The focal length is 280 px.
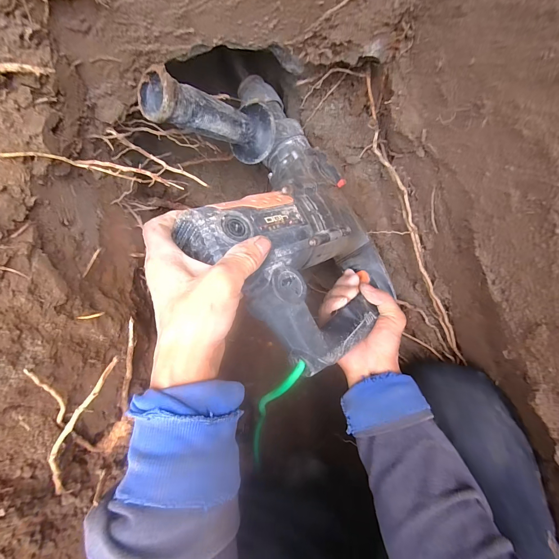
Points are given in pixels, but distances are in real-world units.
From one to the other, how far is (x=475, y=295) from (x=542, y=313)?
0.081 metres

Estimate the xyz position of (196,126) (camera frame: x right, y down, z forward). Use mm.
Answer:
(-76, -139, 251)

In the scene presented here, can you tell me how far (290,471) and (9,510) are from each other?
1.328 ft

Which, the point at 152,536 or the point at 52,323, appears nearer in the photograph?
the point at 152,536

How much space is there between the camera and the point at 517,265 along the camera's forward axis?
0.747 feet

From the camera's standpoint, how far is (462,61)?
0.206 m

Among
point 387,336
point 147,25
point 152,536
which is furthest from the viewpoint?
point 387,336

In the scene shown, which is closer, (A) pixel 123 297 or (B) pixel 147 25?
(B) pixel 147 25

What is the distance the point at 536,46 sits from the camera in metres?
0.160

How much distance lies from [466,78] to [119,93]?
0.285 m

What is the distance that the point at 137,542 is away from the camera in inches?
5.26

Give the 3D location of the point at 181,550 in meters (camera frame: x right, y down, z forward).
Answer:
(-0.050, 0.137, 0.139)

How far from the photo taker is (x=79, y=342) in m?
0.218

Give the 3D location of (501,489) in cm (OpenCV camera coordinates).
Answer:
(20.4, 19.3, 25.3)

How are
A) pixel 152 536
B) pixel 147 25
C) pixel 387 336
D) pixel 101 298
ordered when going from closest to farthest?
1. pixel 152 536
2. pixel 147 25
3. pixel 101 298
4. pixel 387 336

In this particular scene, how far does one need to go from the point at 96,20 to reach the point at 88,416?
0.289 metres

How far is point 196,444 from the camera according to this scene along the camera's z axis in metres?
0.161

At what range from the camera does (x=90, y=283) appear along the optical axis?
0.247 metres

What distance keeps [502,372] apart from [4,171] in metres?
0.481

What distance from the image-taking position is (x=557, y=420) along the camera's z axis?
0.242 meters

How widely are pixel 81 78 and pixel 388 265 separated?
0.387 m

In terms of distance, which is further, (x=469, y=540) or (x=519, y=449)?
(x=519, y=449)

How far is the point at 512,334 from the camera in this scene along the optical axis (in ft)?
0.841
